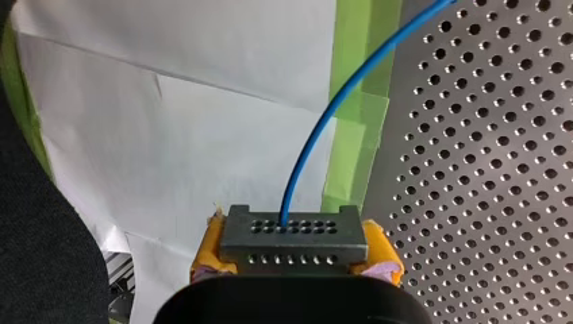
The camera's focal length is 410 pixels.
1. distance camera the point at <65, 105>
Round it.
48 cm.
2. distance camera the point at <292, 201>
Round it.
42 cm.
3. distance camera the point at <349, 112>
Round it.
36 cm.
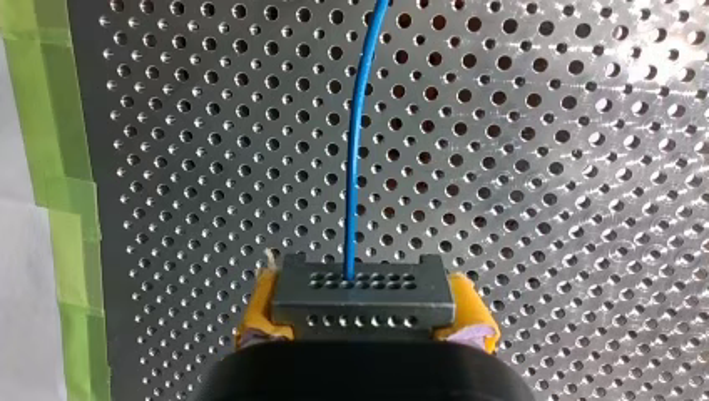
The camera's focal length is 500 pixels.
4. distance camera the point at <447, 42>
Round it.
29 cm.
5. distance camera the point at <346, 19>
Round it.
30 cm.
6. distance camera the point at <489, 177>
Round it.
32 cm.
